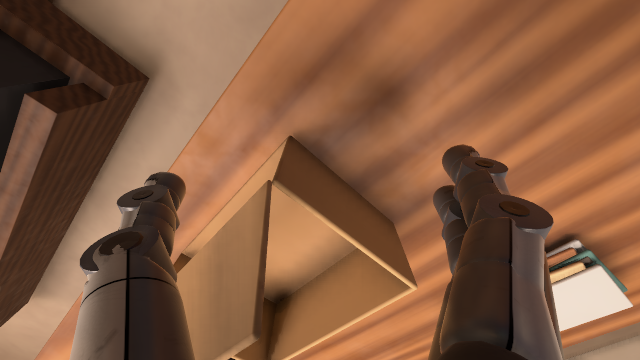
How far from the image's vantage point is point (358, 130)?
0.186 metres

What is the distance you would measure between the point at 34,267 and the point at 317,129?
1.776 meters

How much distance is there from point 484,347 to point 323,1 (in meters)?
0.174

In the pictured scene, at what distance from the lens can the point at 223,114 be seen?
0.594 feet

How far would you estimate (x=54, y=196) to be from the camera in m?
0.860

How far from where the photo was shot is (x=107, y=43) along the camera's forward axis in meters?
0.844

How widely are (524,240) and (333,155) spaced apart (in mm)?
147

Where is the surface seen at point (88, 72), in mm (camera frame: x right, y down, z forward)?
(-656, -305, 687)

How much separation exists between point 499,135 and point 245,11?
88.4 cm

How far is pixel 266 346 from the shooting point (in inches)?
9.91

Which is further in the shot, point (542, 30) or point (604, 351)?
point (604, 351)

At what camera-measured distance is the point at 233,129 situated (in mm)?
187

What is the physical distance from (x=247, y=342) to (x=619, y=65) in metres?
0.269

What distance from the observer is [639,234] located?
0.236 metres

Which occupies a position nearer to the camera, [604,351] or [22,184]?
[22,184]

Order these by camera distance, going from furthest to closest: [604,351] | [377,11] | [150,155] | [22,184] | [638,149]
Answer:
[604,351] > [150,155] > [22,184] > [638,149] > [377,11]

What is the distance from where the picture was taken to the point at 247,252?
0.099 meters

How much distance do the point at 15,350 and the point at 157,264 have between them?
129.79 inches

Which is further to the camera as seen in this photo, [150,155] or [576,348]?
[576,348]

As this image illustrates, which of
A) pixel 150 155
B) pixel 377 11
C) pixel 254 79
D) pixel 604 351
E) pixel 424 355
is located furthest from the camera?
pixel 604 351

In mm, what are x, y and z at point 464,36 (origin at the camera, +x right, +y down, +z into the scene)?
(92, -91, 154)

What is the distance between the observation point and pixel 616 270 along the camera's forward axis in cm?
26.2

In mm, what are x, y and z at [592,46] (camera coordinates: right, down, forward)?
(176, -86, 156)
